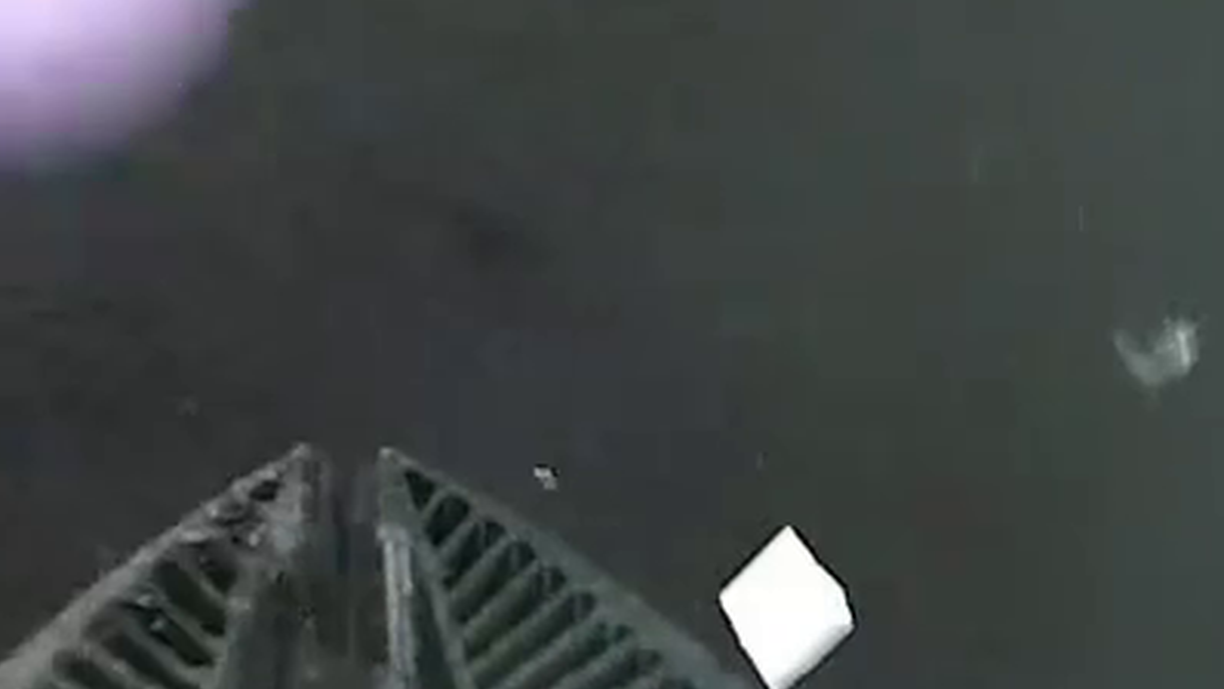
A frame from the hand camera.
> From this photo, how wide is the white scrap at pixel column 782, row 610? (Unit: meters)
0.025
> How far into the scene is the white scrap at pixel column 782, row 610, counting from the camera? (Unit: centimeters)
28.5
